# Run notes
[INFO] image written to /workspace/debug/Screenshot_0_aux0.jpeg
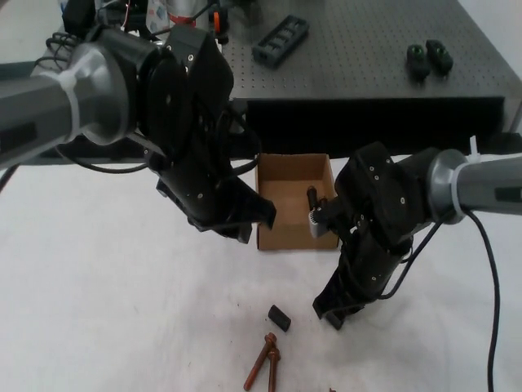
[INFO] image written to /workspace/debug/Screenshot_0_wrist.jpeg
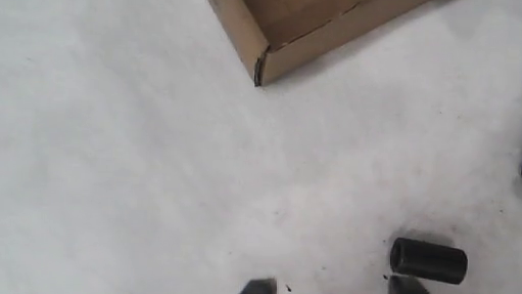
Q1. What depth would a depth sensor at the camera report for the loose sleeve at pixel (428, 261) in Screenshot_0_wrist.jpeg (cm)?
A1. 24.7 cm

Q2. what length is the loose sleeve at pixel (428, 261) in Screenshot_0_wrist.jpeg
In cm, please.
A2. 3.9 cm

